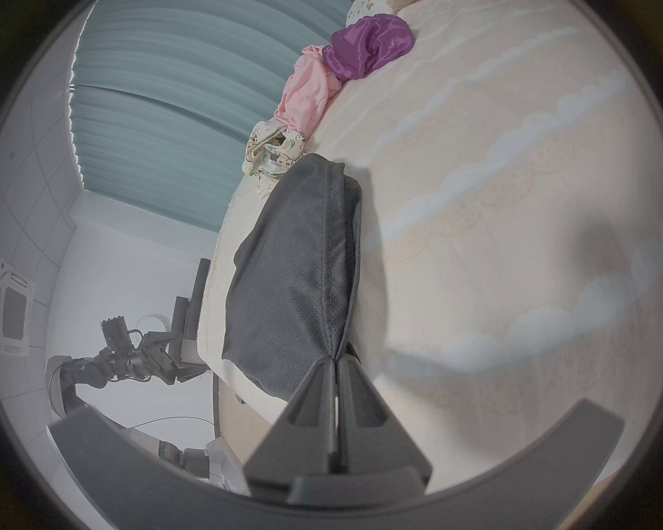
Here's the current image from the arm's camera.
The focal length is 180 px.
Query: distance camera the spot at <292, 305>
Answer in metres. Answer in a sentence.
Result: The z-distance from the camera to the spot at <292, 305> is 0.118 m.
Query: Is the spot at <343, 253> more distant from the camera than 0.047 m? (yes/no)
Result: yes
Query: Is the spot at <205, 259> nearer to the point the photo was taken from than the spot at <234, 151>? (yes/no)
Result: no
